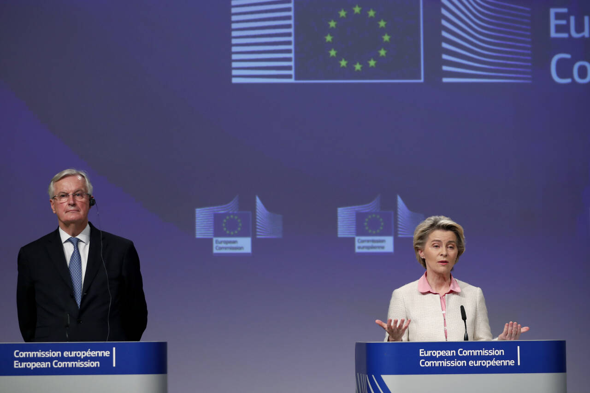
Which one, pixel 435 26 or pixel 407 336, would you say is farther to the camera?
pixel 435 26

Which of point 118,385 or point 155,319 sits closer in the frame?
point 118,385

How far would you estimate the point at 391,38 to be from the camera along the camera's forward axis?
10422mm

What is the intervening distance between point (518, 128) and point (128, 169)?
3036 millimetres

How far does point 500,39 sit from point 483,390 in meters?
6.03

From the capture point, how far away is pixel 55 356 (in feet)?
16.6

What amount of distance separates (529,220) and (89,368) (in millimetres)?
6081

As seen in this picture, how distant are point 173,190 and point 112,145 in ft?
1.86

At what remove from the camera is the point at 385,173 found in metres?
10.4

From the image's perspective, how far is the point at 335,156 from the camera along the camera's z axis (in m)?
10.4

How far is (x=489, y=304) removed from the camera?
10.4 meters

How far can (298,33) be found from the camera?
1039cm

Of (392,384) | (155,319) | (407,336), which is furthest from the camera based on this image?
(155,319)

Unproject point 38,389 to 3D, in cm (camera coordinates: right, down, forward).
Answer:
(-96, 72, 505)

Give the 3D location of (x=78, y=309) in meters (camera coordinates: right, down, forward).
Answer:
(-0.98, 0.51, 6.11)

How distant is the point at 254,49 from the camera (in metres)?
10.3

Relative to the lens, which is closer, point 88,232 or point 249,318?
point 88,232

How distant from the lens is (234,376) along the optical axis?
1011 cm

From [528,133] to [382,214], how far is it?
134cm

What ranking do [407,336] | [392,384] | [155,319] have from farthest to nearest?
[155,319]
[407,336]
[392,384]

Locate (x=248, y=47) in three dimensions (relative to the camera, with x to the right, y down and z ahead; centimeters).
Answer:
(-35, -113, 1033)

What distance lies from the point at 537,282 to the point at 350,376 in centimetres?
165

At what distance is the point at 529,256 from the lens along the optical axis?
10547mm
